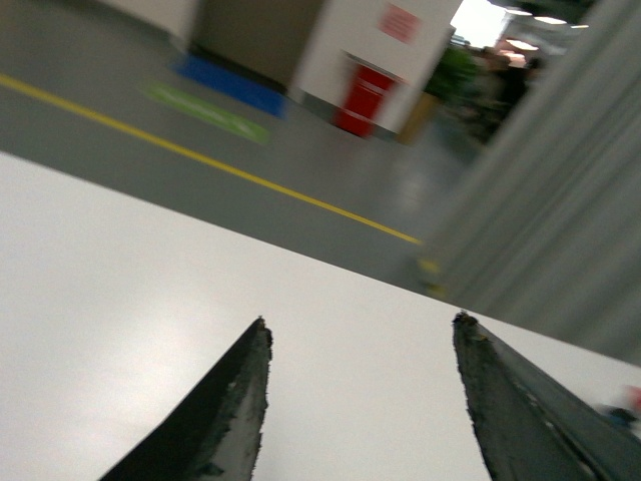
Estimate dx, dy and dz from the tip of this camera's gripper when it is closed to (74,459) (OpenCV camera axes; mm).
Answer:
(-156, 107, 136)

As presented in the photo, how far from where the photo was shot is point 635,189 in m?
1.002

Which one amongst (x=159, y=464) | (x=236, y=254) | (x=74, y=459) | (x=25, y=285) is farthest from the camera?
(x=236, y=254)

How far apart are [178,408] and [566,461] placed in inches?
2.48

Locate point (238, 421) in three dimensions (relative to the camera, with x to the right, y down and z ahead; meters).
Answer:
(-0.016, 0.034, 0.078)

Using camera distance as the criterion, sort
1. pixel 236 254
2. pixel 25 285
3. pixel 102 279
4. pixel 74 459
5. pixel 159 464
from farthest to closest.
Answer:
1. pixel 236 254
2. pixel 102 279
3. pixel 25 285
4. pixel 74 459
5. pixel 159 464

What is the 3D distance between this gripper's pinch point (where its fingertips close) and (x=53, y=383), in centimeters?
25.7

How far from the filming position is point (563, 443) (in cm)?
6.2

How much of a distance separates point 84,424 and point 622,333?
118.6cm

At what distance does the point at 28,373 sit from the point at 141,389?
0.235 feet

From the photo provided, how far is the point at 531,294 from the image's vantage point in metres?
1.227

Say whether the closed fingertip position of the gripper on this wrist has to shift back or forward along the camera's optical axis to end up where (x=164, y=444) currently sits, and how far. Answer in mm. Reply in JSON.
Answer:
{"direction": "back", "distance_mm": 42}

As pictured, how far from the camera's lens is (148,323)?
0.340 metres

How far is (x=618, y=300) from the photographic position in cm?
101.3

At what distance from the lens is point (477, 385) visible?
0.286 ft

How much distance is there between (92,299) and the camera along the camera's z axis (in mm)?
328

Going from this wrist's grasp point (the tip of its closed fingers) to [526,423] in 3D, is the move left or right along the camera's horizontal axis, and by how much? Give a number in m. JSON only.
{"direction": "right", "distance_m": 0.028}

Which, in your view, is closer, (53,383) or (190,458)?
(190,458)

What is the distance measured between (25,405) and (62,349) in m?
0.046

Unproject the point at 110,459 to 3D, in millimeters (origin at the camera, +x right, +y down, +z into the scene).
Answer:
(-131, 133, 247)

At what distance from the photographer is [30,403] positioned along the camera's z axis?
0.247 metres

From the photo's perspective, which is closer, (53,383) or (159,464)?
(159,464)

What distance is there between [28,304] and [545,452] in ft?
1.126

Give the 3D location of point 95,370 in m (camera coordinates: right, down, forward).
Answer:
(-0.161, 0.089, 0.285)

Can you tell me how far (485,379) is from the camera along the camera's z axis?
0.084m
